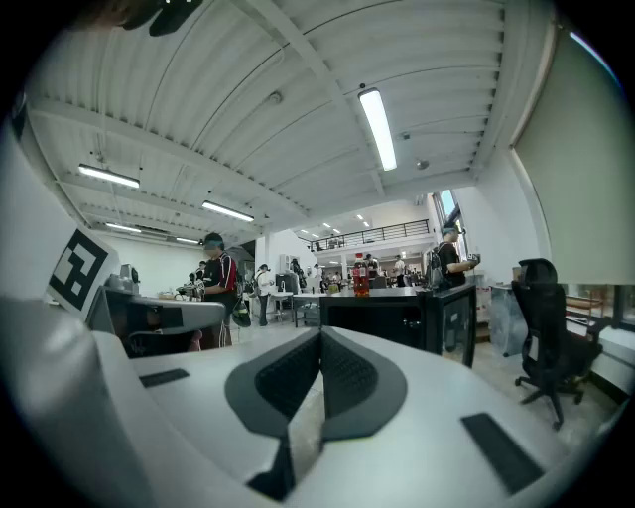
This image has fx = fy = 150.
[request] Check which of point (227, 138) and the red bottle at (360, 276) is farther from the camera.
[reply] Point (227, 138)
[request] Hey, which is nearer the camera, point (430, 155) or point (401, 173)?
[reply] Point (430, 155)
[request] Point (331, 157) is further than point (359, 277) by how much? (Unit: feet) A rough figure will do.
[reply] 5 ft
